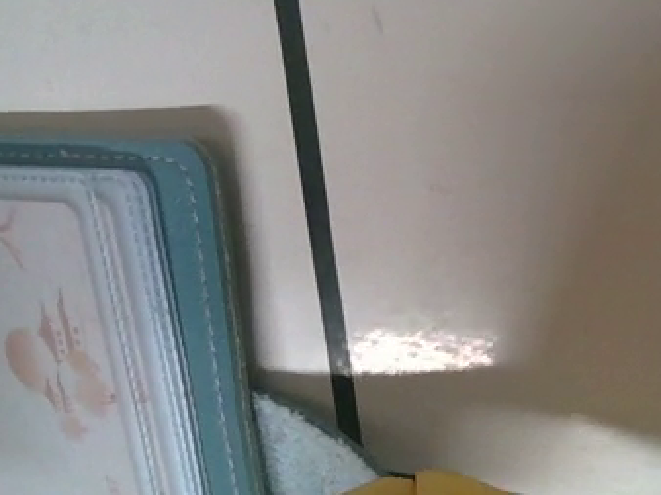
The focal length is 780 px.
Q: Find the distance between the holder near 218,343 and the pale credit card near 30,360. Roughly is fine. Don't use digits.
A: Four centimetres.
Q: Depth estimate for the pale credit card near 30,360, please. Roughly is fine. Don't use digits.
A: Fourteen centimetres.
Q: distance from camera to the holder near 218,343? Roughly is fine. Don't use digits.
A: Twelve centimetres.
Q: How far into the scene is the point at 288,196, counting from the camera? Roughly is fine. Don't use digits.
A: Eleven centimetres.
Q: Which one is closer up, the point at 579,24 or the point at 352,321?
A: The point at 579,24.
